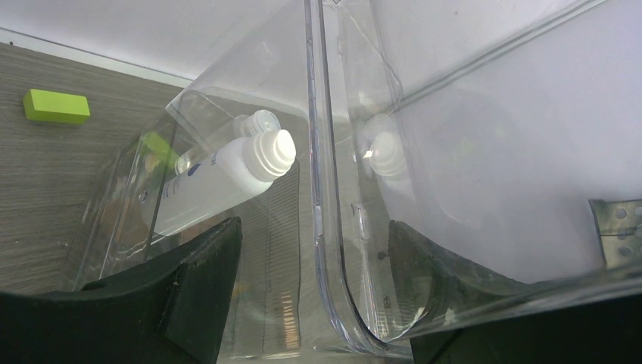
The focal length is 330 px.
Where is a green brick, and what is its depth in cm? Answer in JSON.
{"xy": [50, 106], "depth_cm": 33.7}
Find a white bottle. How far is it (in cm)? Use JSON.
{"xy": [232, 176], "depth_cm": 23.1}
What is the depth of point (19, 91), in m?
0.341
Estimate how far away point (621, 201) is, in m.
0.686
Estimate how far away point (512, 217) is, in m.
0.824
